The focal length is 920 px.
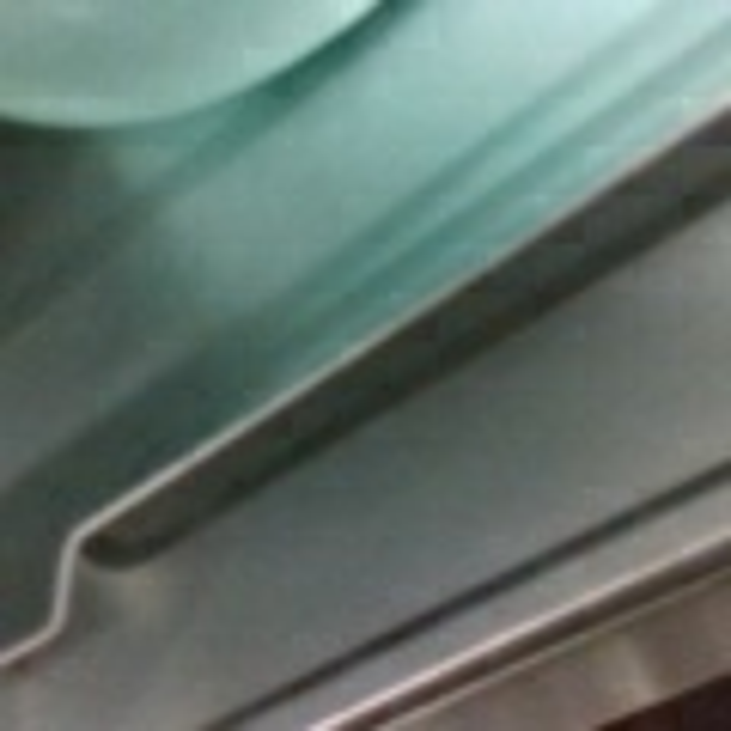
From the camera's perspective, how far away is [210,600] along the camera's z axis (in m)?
0.17

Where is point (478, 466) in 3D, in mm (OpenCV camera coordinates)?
(13, 11, 143)

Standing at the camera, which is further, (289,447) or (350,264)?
(289,447)

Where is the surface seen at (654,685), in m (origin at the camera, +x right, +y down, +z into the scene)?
(0.034, 0.038, 0.121)

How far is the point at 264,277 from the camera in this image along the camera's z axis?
9.3 cm

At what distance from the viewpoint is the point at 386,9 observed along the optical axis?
0.09 meters

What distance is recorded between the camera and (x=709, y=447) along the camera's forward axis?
125mm

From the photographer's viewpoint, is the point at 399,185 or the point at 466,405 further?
the point at 466,405

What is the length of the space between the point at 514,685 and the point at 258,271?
72 millimetres

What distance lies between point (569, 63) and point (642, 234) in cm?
6.3

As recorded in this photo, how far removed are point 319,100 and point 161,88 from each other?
16mm

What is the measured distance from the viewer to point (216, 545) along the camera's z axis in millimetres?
167

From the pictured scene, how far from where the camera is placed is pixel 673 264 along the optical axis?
0.14m

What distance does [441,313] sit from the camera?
0.15m

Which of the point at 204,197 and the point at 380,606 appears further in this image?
the point at 380,606

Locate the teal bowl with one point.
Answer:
(167, 51)

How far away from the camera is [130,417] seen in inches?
3.83
